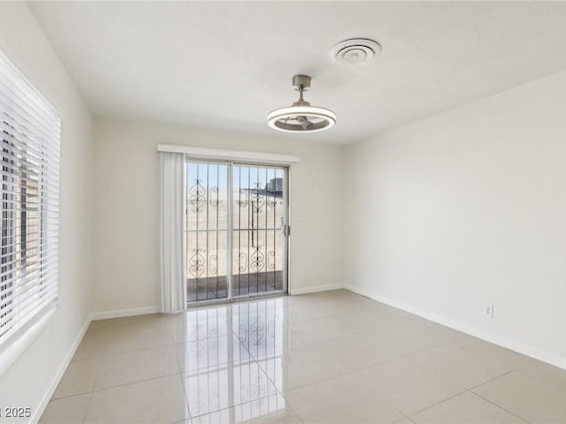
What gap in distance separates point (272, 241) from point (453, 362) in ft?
9.62

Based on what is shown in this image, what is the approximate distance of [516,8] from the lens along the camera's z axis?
5.76 ft

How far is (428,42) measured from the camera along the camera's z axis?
83.2 inches

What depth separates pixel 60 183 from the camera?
2.48m

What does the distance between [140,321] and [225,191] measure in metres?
1.99

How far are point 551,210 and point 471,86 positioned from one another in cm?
130

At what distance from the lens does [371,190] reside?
472 centimetres

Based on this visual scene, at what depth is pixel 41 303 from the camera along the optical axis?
209cm

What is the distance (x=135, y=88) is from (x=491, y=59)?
3060 mm

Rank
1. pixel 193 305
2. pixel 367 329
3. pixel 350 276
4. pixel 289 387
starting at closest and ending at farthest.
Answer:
1. pixel 289 387
2. pixel 367 329
3. pixel 193 305
4. pixel 350 276

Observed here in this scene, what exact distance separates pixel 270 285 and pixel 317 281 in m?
0.80

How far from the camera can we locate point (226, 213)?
457 cm

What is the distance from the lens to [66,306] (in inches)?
105

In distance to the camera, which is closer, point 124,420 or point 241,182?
point 124,420

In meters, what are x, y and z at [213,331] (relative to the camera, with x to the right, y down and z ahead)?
(-0.75, 1.31, 3.43)

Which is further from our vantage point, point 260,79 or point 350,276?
point 350,276

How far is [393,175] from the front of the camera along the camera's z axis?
14.1ft

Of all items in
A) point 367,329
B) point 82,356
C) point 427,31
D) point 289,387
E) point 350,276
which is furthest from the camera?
point 350,276

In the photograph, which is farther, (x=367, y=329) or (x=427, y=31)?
(x=367, y=329)

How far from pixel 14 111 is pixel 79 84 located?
140 centimetres

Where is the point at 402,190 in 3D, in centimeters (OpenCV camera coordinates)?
(161, -29, 416)

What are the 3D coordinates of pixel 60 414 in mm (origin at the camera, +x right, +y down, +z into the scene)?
(-1433, 1307, 2060)

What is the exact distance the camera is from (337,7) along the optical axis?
1776 mm
